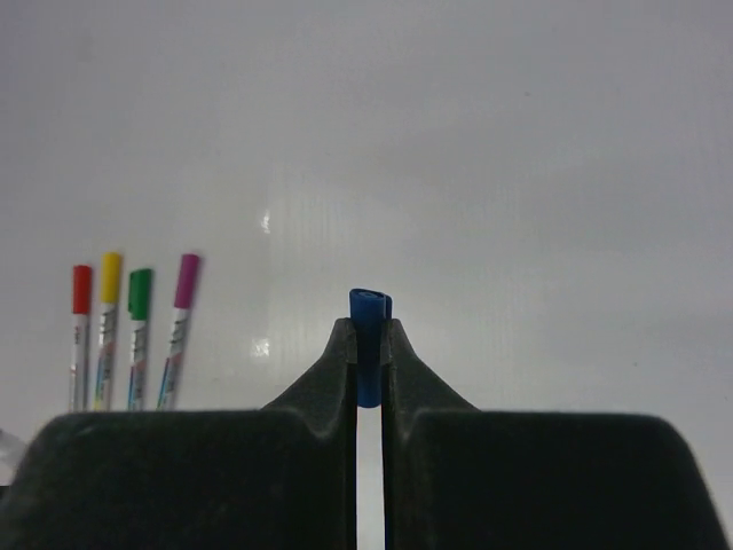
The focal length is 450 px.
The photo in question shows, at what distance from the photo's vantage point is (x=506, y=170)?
26.5 centimetres

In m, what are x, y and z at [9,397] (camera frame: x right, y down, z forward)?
(-0.335, 0.107, 0.409)

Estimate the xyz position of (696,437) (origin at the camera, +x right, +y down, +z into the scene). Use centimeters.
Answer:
(15.9, 7.7, 21.9)

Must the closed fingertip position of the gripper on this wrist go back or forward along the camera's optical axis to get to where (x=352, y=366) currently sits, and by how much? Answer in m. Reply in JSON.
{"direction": "back", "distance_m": 0.048}

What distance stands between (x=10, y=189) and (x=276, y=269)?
324 mm

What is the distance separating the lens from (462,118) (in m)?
0.28

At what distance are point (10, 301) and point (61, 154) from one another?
0.15 meters

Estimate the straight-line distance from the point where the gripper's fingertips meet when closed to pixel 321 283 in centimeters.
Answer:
15.7

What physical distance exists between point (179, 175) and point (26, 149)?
20.4cm

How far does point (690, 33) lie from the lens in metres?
0.24

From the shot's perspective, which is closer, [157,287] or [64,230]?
[157,287]

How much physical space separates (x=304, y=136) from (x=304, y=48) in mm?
68

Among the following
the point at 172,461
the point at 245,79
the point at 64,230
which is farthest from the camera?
the point at 64,230

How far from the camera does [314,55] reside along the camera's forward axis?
323 mm

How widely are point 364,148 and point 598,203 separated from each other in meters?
0.15

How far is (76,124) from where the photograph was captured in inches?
16.20

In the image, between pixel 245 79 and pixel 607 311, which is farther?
pixel 245 79

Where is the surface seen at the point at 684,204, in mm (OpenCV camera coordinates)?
(161, -40, 230)

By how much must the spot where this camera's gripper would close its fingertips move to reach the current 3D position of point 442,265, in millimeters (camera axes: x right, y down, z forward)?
(43, -25, 124)

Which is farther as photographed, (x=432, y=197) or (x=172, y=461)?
(x=432, y=197)

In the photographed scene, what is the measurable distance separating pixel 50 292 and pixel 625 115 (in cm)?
46.9

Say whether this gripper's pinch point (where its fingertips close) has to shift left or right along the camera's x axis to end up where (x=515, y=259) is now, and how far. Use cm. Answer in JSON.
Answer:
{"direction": "right", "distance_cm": 8.3}

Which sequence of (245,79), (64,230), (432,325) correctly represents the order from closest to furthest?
(432,325) → (245,79) → (64,230)

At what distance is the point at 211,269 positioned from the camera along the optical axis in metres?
0.34

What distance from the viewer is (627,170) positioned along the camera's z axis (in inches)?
9.51

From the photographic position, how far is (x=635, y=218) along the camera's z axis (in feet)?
0.78

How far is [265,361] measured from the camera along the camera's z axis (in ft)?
1.03
